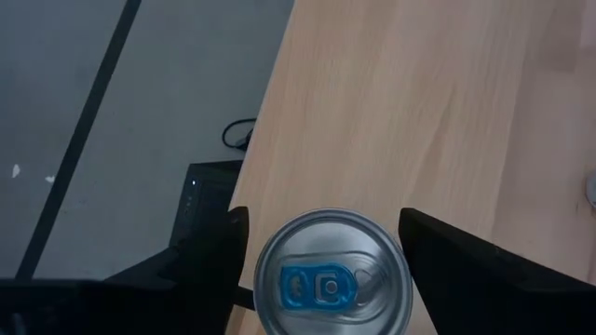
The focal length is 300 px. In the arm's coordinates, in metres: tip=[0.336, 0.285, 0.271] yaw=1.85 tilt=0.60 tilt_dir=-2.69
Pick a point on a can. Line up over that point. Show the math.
Can: at (333, 279)
Spot straight below the gripper: (327, 222)
Gap right in the image ≈ 0.002 m
Gap up in the image ≈ -0.016 m
Image right, in the arm's axes = (cos(yaw), sin(yaw)) = (cos(1.85), sin(1.85)) = (-0.276, 0.961)
Image up, in the arm's axes = (-sin(yaw), cos(yaw)) = (-0.961, -0.276)
Move = gap right × image right + gap up × image up = 0.002 × (-0.276, 0.961) + (-0.016) × (-0.961, -0.276) = (0.015, 0.006) m
Goal = tip + move = (0.336, 0.285) + (0.015, 0.006) = (0.351, 0.291) m
Length of the move = √(0.015² + 0.006²) = 0.016 m
Lined up before moving (within 0.02 m)? 0.016 < 0.02, so yes
